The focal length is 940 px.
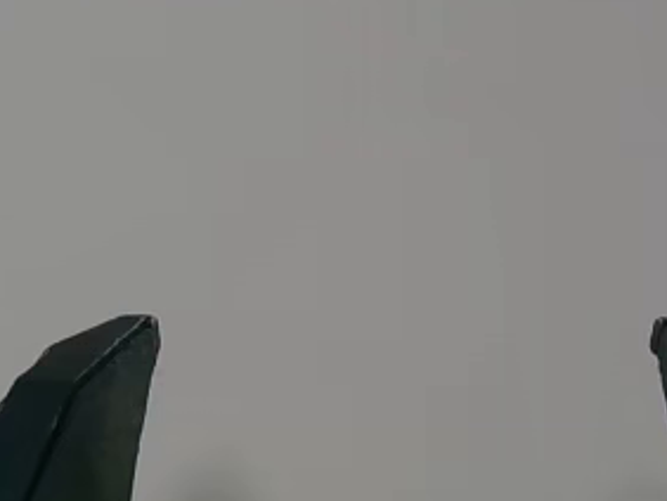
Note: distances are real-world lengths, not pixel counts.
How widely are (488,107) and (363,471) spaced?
110 mm

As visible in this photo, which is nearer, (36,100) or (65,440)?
(65,440)

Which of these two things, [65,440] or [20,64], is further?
[20,64]

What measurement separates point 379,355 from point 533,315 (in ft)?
0.111

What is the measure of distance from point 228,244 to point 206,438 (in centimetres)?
4.6

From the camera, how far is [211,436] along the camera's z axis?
0.504ft

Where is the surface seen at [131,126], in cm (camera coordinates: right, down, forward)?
(-4.5, -2.8, 20.7)

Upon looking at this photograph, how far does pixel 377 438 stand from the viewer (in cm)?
15.8

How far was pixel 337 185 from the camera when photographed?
20.2 cm

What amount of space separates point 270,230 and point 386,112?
0.166ft

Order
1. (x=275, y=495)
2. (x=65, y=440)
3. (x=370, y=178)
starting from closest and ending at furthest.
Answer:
(x=65, y=440), (x=275, y=495), (x=370, y=178)

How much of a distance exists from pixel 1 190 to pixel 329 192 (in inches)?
2.68

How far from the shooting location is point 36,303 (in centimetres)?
16.8

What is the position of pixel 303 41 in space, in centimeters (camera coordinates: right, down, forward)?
(-0.8, -5.3, 23.9)

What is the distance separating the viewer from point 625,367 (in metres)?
0.178

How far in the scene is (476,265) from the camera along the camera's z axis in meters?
0.191

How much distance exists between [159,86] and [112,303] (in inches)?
2.70

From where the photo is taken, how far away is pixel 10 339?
0.162 metres

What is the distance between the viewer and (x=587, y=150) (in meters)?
0.224

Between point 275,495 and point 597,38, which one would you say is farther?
point 597,38

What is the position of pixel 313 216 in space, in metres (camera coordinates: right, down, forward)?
(-0.004, -0.007, 0.194)

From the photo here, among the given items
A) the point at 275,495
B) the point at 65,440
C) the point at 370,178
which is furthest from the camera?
the point at 370,178

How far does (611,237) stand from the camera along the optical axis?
0.203 meters
